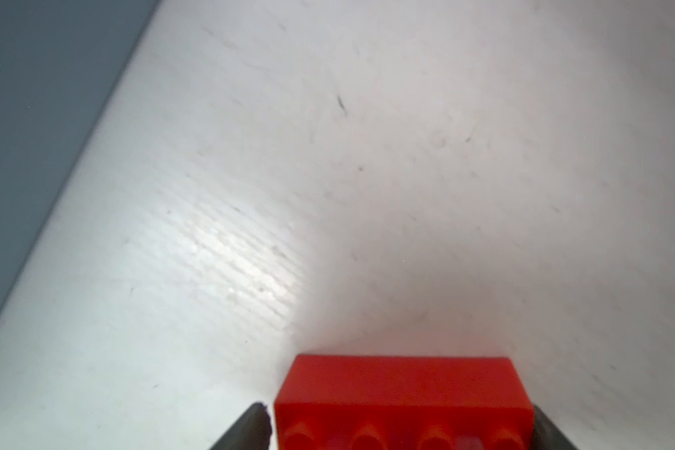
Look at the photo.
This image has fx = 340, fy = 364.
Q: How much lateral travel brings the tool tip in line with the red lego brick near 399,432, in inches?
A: 0.1 inches to the right
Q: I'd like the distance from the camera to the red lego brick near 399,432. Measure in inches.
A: About 3.2 inches
